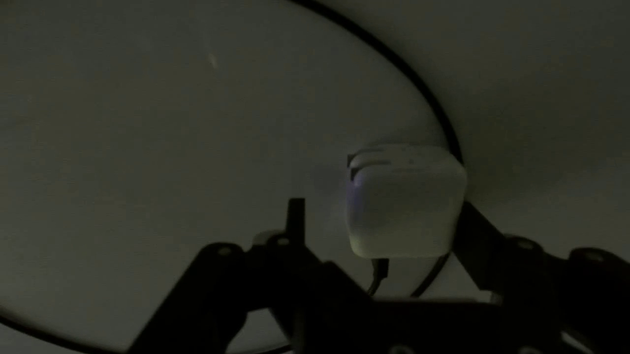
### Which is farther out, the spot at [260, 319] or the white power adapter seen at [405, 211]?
spot at [260, 319]

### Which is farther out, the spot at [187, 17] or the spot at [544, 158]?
spot at [544, 158]

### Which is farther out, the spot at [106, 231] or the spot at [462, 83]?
spot at [106, 231]

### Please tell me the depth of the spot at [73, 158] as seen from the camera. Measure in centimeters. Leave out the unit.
16.3

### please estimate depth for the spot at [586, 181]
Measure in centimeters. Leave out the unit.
18.2

